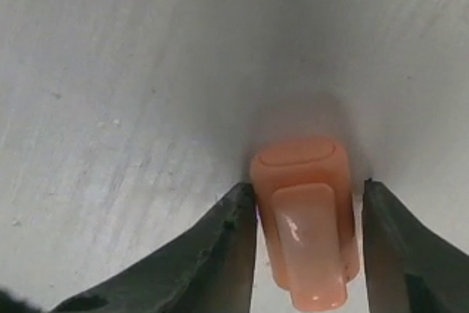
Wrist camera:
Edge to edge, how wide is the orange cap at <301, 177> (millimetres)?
roughly 22 millimetres
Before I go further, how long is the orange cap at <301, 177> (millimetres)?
roughly 46 millimetres
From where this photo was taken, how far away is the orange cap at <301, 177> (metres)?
roughly 0.137 metres
